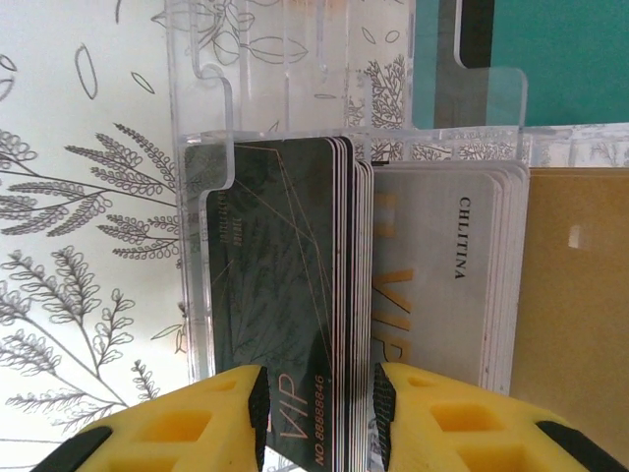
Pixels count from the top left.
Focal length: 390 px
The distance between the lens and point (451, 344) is 3.3 in.
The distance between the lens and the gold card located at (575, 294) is 3.4 in.
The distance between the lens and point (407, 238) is 3.4 in.
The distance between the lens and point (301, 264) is 3.3 in.
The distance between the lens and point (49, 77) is 3.8 in.
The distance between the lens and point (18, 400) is 4.0 in.
